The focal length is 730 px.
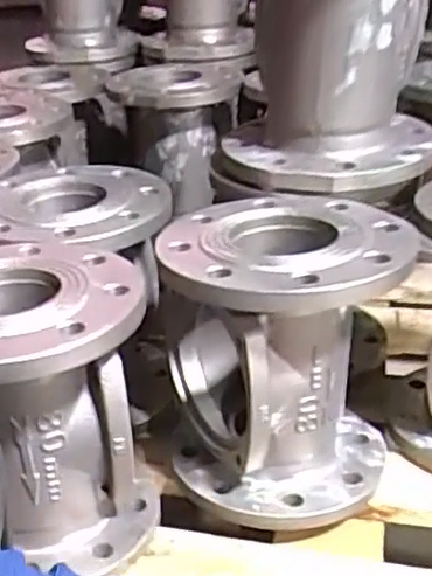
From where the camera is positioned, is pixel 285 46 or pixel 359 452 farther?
pixel 285 46

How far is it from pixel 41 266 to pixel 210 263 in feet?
0.425

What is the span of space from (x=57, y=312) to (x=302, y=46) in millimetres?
370

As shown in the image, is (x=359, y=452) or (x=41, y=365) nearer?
(x=41, y=365)

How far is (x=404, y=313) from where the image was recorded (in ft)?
3.047

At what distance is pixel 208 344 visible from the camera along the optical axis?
672 mm

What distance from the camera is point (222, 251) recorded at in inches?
22.13

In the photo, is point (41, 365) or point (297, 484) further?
point (297, 484)

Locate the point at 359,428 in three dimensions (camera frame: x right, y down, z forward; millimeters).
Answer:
(135, 135, 702)

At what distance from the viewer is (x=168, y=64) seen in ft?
3.747

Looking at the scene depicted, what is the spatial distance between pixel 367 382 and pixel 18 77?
687 mm

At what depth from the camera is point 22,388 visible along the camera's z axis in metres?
0.489

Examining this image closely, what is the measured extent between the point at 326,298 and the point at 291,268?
0.130 feet

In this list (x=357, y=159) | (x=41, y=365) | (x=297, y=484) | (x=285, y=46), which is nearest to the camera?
(x=41, y=365)

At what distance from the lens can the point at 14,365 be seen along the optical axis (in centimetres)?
43.2

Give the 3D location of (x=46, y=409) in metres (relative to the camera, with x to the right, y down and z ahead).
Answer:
(-0.121, 0.086, 0.503)

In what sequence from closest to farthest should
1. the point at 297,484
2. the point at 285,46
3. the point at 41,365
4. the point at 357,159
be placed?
the point at 41,365, the point at 297,484, the point at 357,159, the point at 285,46

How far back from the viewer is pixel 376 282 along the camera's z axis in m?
0.520

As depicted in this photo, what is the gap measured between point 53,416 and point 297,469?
0.757 feet

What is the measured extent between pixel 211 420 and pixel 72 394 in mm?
179

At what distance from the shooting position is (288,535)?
605mm

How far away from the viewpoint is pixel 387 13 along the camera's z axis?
2.111 ft

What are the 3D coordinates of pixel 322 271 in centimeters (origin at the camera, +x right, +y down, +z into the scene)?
(7.2, -0.8, 52.9)
